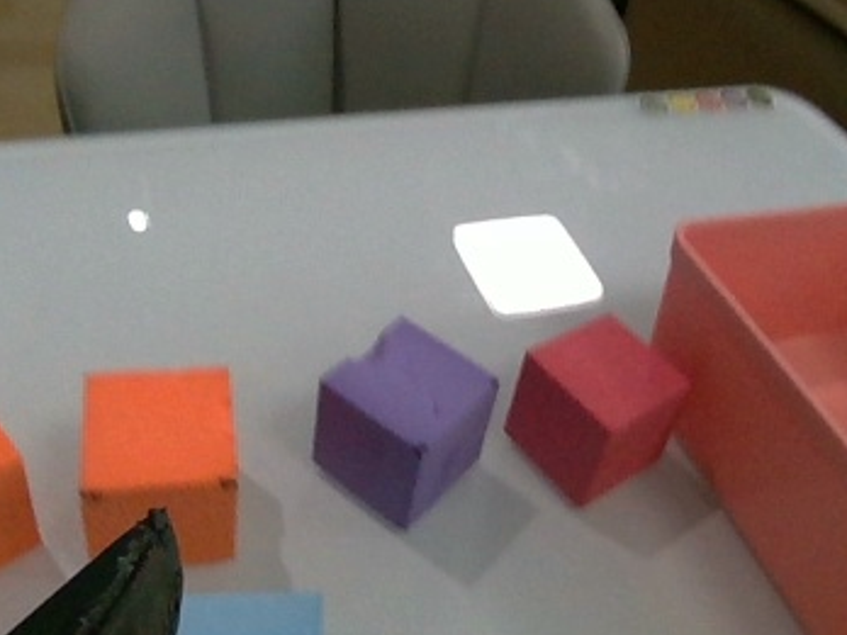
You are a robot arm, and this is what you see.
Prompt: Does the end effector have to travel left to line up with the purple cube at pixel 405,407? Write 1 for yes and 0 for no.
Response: 1

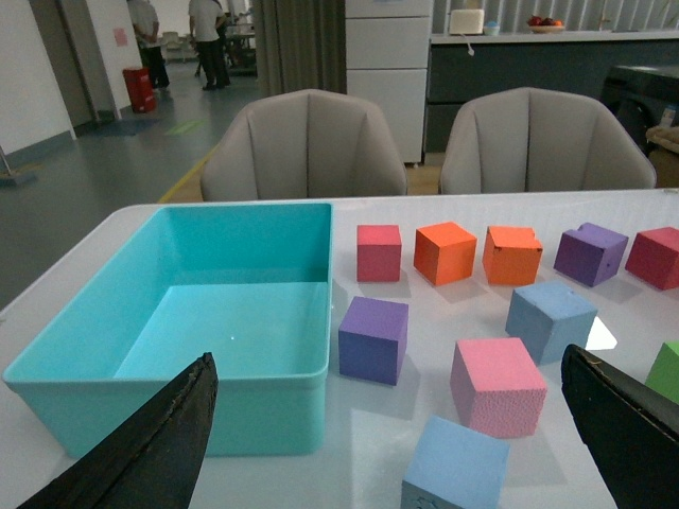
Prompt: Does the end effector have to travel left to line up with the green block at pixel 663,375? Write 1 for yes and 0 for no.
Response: 0

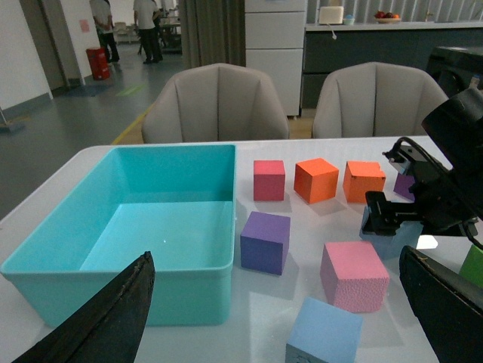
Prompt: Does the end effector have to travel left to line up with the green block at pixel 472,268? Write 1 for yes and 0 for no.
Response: 0

